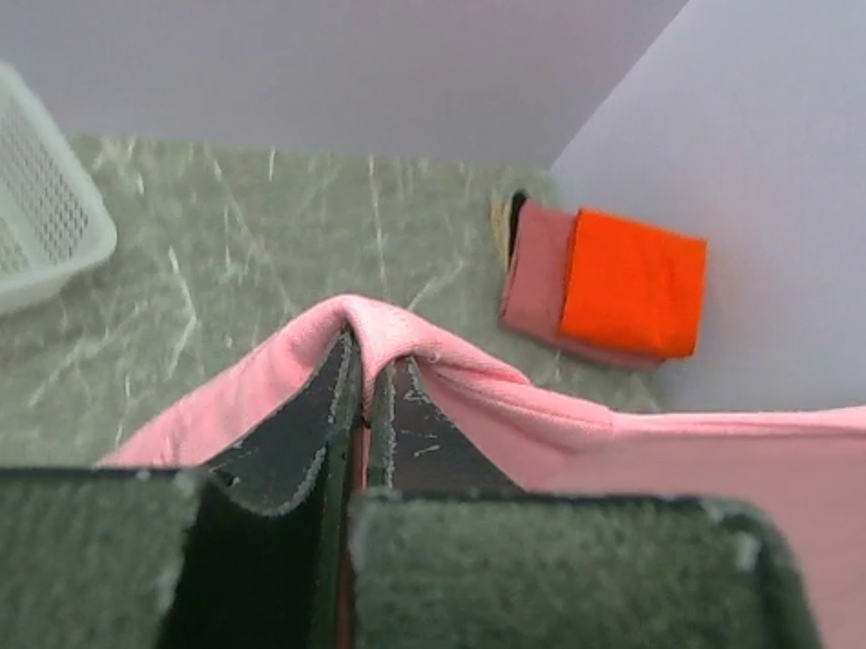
The span of the cloth at x=637, y=274 from edge to edge is 6.5 inches.
The depth of the cloth at x=637, y=274 is 35.6 inches.
